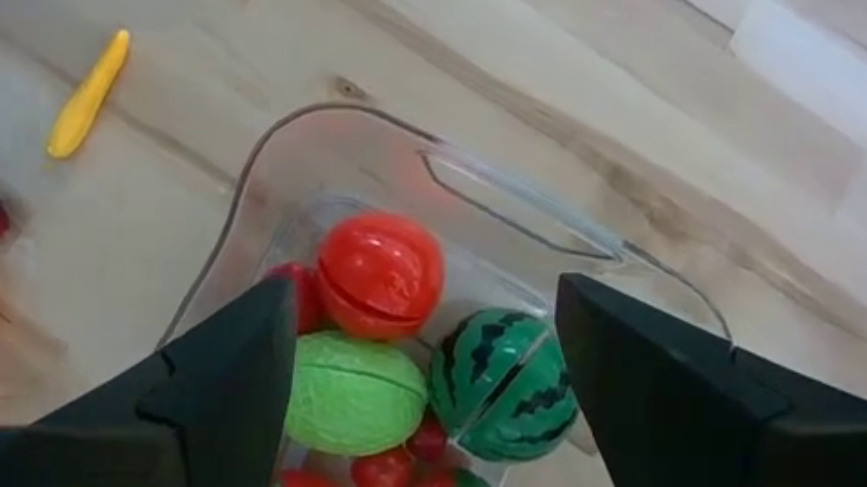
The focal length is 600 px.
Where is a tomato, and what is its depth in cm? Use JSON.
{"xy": [378, 262], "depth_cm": 23.7}
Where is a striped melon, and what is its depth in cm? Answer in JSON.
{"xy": [500, 384], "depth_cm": 22.5}
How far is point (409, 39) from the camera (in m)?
0.300
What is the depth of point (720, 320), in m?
0.299
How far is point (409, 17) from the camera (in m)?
0.301
